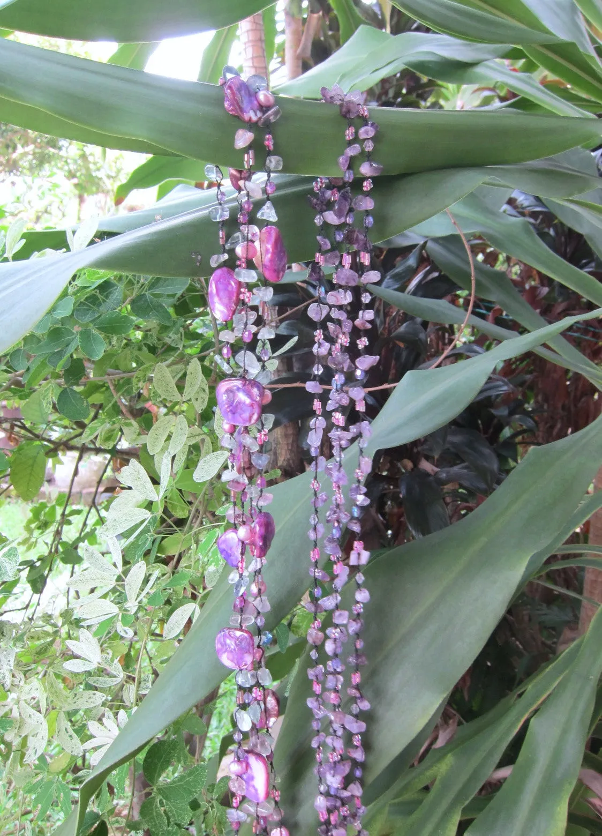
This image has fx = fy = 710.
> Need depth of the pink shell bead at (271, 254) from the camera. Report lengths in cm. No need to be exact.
It's 26 cm away.
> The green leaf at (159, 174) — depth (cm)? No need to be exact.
I'd say 47 cm.
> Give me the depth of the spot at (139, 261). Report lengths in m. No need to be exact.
Approximately 0.27 m.
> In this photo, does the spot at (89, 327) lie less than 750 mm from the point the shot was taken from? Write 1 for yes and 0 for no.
1
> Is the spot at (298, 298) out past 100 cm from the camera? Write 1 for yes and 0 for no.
0
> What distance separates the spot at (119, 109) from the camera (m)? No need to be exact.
0.24 m from the camera.
